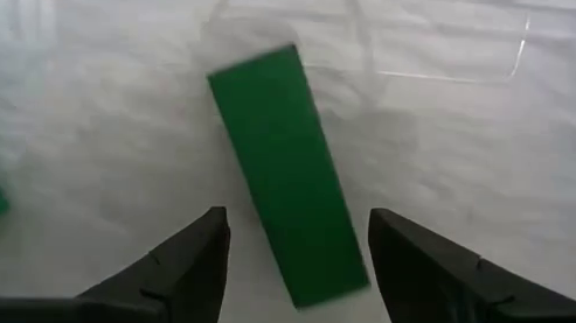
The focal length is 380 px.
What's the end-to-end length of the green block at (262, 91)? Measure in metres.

Around 0.074 meters, longest side.

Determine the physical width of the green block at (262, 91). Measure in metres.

It measures about 0.025 meters.

